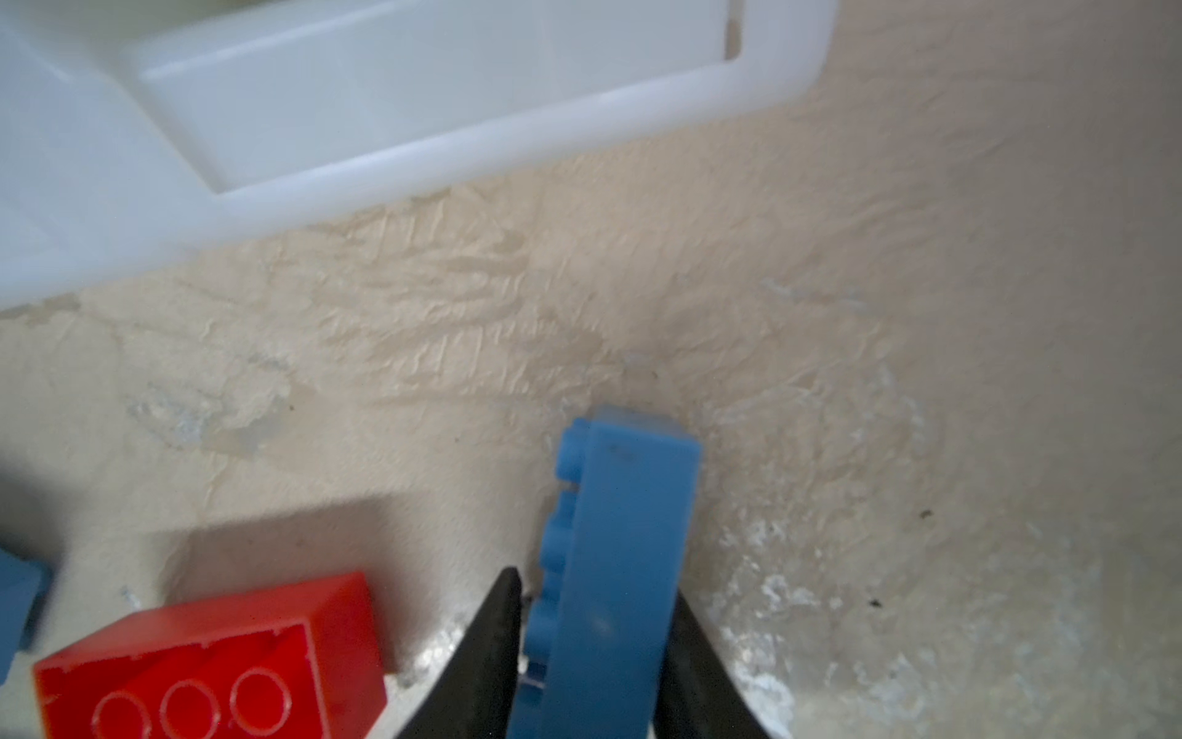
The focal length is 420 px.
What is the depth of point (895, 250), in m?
0.098
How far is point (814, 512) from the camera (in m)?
0.099
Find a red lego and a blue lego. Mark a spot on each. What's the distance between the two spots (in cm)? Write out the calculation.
Red lego: at (265, 663), depth ≈ 8.6 cm
Blue lego: at (613, 540), depth ≈ 7.3 cm
Gap in the image plane ≈ 7.7 cm
Depth gap = 8.6 − 7.3 = 1.3 cm
Distance = √(gap in the image plane² + depth gap²) = √(7.7² + 1.3²) = 7.8 cm
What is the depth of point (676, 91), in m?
0.069
